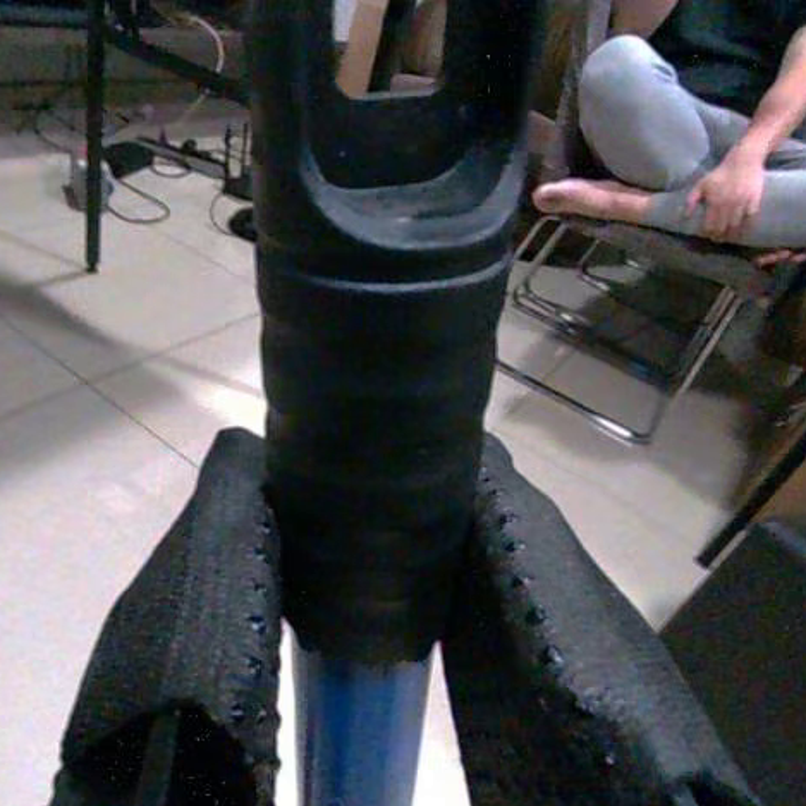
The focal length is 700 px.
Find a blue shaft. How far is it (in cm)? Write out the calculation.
Pixel: (360, 757)
Endpoints: (298, 736), (421, 736)
Size in the image = 421 − 298 = 123 px
Physical size ≈ 1.8 cm
Distance = focal length × physical size / size in the image = 700 × 1.8 / 123 = 10.2 cm
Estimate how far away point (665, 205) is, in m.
1.180
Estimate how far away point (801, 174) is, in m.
1.065
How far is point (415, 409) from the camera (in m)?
0.064
